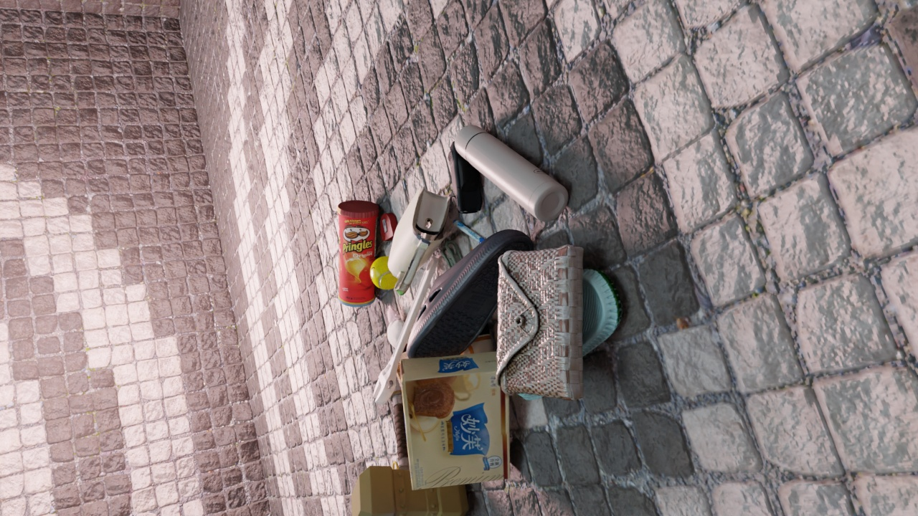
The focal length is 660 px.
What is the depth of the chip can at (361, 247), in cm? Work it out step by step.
Edge pixels: (358, 200), (358, 307)
Actual span across the line of sight ~ 22.6 cm
Span in pixels = 307 - 200 = 107 px
Distance from the camera = focal length * actual span / span in pixels = 660 * 22.6 / 107 = 139.4 cm
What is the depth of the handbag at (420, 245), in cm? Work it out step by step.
Edge pixels: (446, 196), (398, 293)
Actual span across the line of sight ~ 18.2 cm
Span in pixels = sqrt((446 - 398)**2 + (293 - 196)**2) = 108 px
Distance from the camera = focal length * actual span / span in pixels = 660 * 18.2 / 108 = 111.2 cm
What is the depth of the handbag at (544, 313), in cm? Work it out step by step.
Edge pixels: (545, 249), (544, 397)
Actual span across the line of sight ~ 18.2 cm
Span in pixels = sqrt((545 - 544)**2 + (397 - 249)**2) = 148 px
Distance from the camera = focal length * actual span / span in pixels = 660 * 18.2 / 148 = 81.2 cm
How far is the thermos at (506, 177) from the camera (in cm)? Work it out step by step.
Edge pixels: (457, 131), (563, 211)
Actual span across the line of sight ~ 18.3 cm
Span in pixels = sqrt((563 - 457)**2 + (211 - 131)**2) = 133 px
Distance from the camera = focal length * actual span / span in pixels = 660 * 18.3 / 133 = 90.8 cm
